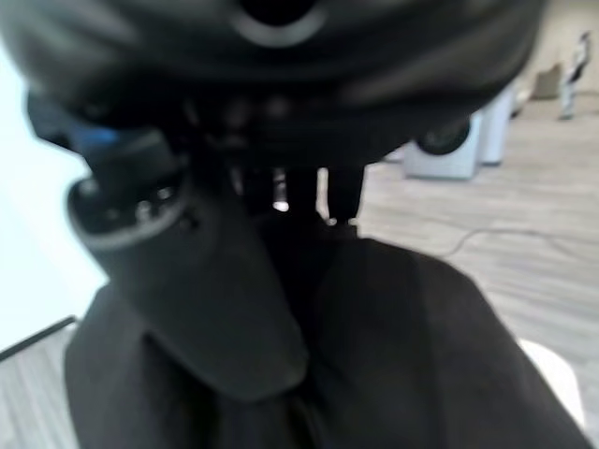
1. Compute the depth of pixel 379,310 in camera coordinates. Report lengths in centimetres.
8.7 centimetres
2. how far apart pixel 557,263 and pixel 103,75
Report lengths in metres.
1.580 metres
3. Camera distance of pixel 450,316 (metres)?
0.087 metres
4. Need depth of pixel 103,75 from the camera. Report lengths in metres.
0.046 metres
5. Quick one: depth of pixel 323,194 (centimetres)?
11.3 centimetres
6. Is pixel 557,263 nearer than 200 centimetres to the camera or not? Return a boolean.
true
